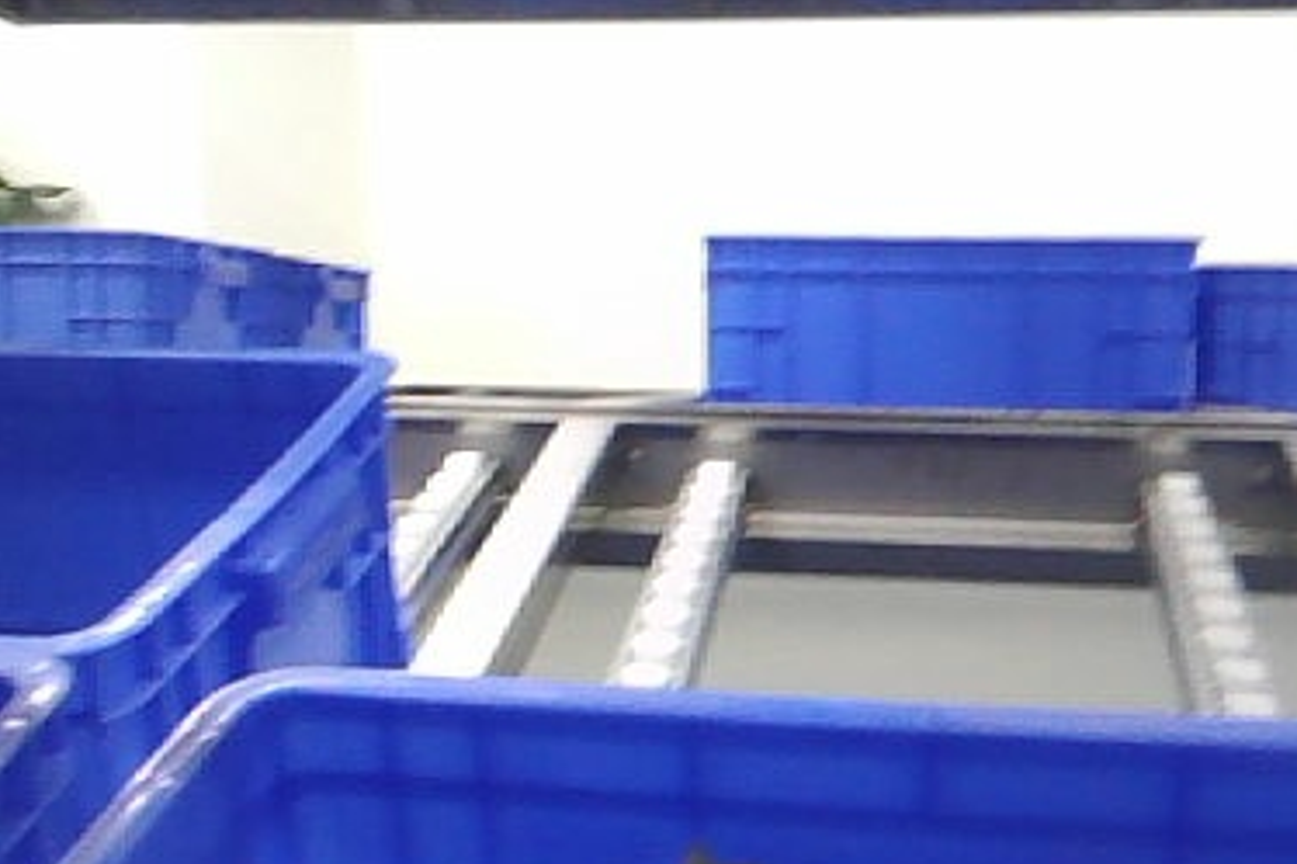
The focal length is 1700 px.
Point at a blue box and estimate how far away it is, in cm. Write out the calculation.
Pixel: (837, 320)
Edge pixels: (709, 324), (1194, 324)
Size in the image = 1194 - 709 = 485 px
Real size ≈ 41.8 cm
Depth = focal length · real size / size in the image = 1700 · 41.8 / 485 = 146.5 cm
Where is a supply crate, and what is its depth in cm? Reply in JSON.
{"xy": [32, 286], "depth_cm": 165.4}
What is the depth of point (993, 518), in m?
1.163
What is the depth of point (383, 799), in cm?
52.4
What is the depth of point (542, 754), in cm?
50.7
